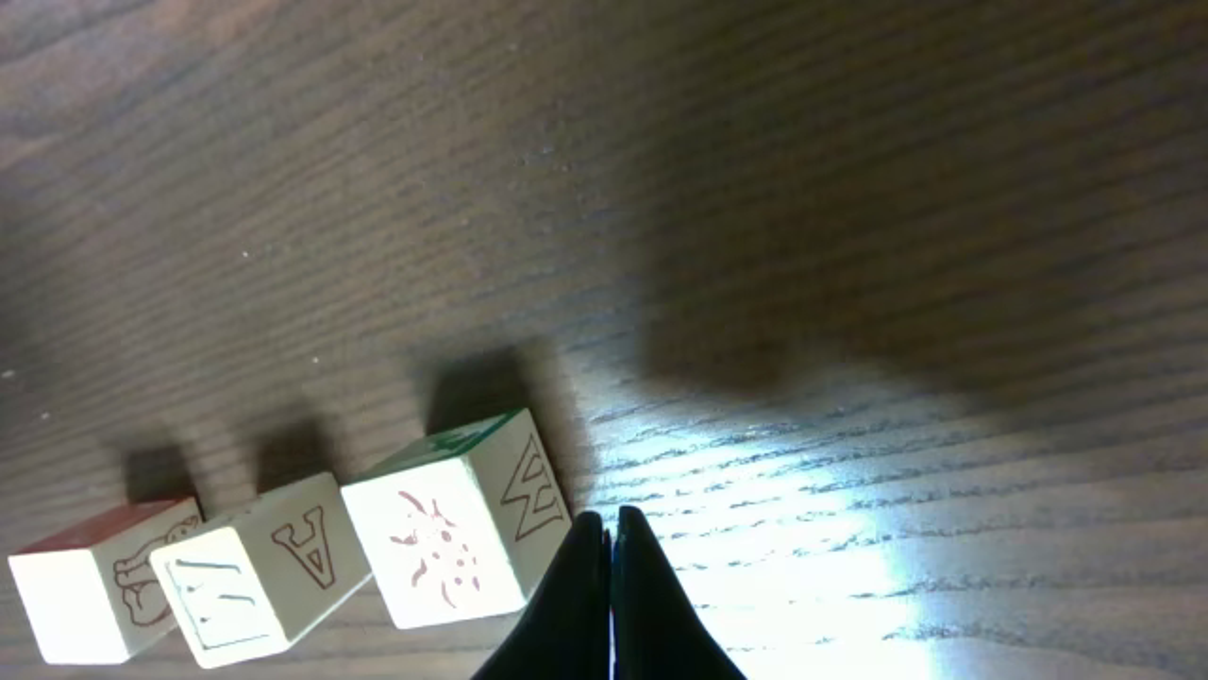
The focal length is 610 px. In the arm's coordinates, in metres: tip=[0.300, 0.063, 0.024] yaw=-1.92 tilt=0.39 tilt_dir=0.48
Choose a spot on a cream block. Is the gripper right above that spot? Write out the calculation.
Cream block: at (453, 520)
Where the gripper would land: (647, 478)
Offset right in the picture ≈ -0.028 m
Offset up in the picture ≈ 0.000 m
Picture right, in the arm's axes = (cos(yaw), sin(yaw)) = (cos(-1.92), sin(-1.92)) = (-0.342, -0.940)
Picture up, in the arm's axes = (-sin(yaw), cos(yaw)) = (0.940, -0.342)
Move = offset right · picture right + offset up · picture up = -0.028 · (-0.342, -0.940) + 0.000 · (0.940, -0.342) = (0.010, 0.026) m
Target = tip + move = (0.300, 0.063) + (0.010, 0.026) = (0.310, 0.089) m
Distance to move = √(0.010² + 0.026²) = 0.028 m
Lined up (within 0.02 m)? 0.028 ≥ 0.02, so no
